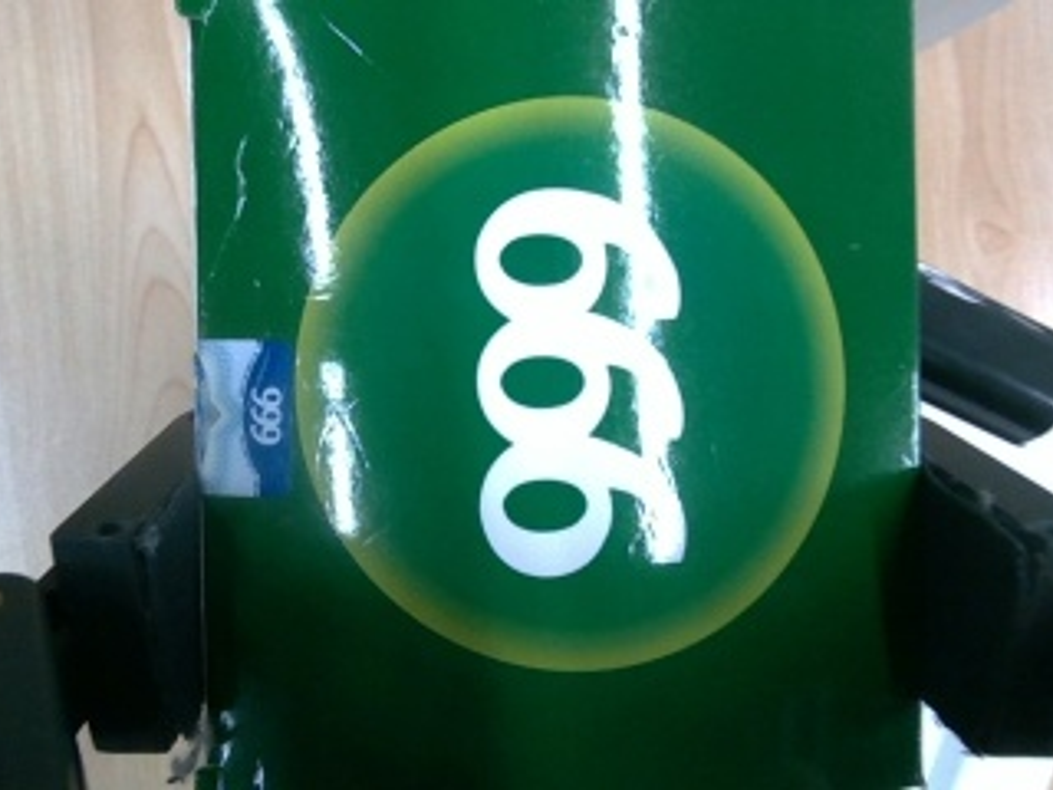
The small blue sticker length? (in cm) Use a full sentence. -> The longest side of the small blue sticker is approximately 1.6 centimeters.
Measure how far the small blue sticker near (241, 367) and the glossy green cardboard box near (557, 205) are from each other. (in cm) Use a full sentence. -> The vector from the small blue sticker near (241, 367) to the glossy green cardboard box near (557, 205) has a length of 3.7 centimeters.
